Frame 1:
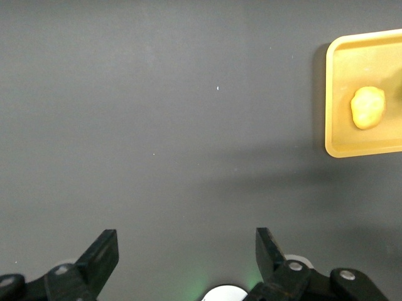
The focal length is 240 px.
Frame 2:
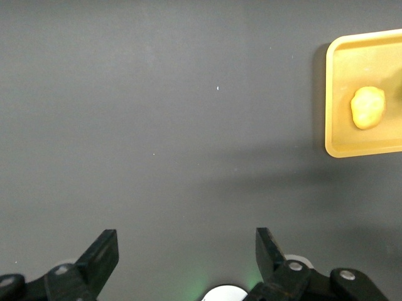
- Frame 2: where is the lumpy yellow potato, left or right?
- right
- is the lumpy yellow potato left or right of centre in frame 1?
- right
